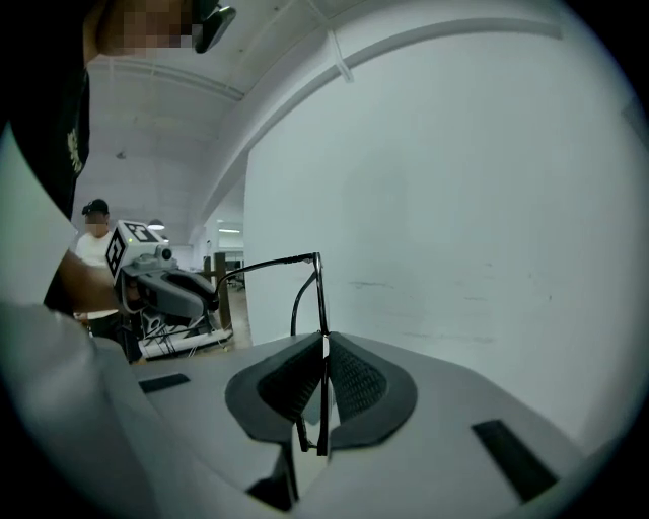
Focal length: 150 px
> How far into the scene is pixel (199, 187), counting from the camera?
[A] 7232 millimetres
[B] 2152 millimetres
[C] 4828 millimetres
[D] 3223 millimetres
[D] 3223 millimetres
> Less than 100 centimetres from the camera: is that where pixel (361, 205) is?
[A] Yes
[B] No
[A] Yes
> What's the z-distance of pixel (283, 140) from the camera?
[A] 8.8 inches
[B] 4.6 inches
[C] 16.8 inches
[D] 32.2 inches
[D] 32.2 inches
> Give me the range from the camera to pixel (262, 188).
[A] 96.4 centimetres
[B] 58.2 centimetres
[A] 96.4 centimetres
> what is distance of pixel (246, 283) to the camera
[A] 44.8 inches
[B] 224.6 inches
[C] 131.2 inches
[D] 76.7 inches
[A] 44.8 inches
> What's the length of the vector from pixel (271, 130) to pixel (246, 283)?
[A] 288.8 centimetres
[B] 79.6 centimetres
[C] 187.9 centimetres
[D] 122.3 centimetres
[D] 122.3 centimetres
